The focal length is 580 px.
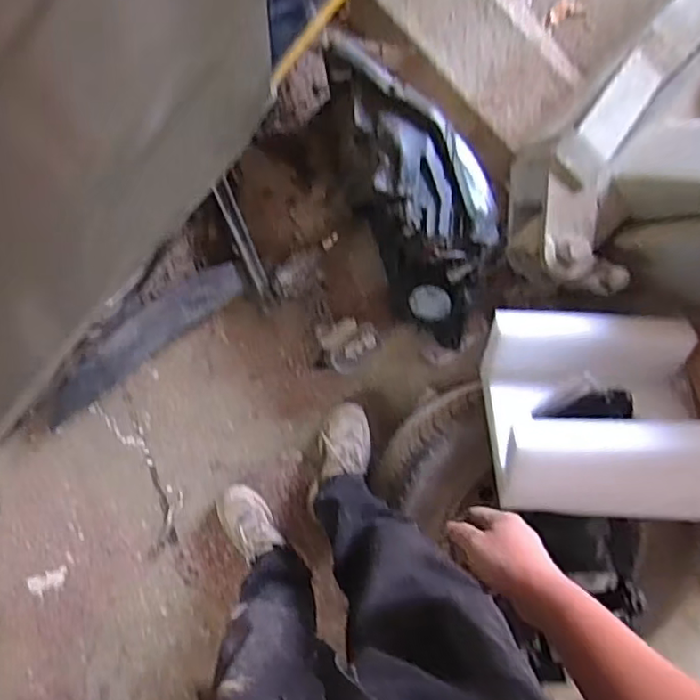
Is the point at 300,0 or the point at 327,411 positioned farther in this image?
the point at 327,411

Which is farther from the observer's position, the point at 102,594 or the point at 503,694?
the point at 102,594

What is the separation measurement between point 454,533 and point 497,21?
1029 millimetres

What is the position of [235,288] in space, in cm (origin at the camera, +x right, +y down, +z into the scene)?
(-25.1, -13.0, 120.6)

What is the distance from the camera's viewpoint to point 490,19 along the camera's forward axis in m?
1.235

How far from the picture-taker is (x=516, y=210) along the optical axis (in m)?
1.195

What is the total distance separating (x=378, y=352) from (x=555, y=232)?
39.2 centimetres

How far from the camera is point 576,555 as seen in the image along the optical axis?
100.7 cm

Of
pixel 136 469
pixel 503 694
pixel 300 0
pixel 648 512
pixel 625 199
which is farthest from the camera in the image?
pixel 136 469

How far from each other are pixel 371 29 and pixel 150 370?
813 millimetres

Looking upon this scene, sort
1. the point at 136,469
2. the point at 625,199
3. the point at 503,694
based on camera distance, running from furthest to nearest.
the point at 136,469 > the point at 625,199 > the point at 503,694

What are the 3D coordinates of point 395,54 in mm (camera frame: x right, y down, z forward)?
(74, -581, 1207)

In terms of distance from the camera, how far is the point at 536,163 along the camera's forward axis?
3.674 feet

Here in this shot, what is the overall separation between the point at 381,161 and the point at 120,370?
2.173ft

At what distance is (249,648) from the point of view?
781 millimetres

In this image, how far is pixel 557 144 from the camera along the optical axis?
3.564ft

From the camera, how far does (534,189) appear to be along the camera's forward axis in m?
1.129

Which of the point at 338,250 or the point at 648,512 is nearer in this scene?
the point at 648,512

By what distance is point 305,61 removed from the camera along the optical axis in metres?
1.189

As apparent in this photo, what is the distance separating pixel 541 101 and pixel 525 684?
3.429 feet

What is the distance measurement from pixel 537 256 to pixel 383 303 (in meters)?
0.294

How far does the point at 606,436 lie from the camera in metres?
0.972

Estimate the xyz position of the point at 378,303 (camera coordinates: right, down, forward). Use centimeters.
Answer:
(4.3, -9.6, 125.2)
